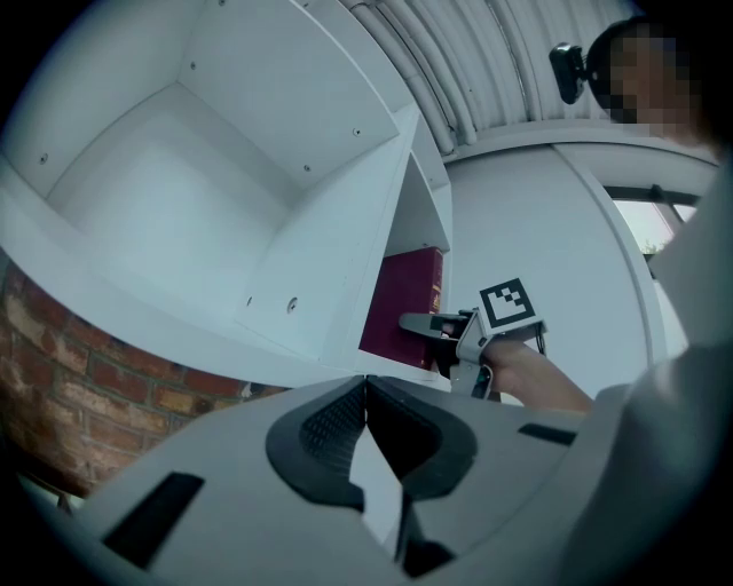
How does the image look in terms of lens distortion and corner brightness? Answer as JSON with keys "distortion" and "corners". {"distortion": "strong fisheye curvature", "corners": "dark"}
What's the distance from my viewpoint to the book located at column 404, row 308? I'd estimate 29.8 cm.
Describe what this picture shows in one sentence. A fisheye view over a gripper's closed jaws shows a person using a second hand-held gripper on a dark red book in a white shelving unit, with brickwork below.
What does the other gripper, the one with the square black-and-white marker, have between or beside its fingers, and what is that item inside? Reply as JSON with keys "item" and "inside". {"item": "dark red book", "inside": "white shelf compartment"}
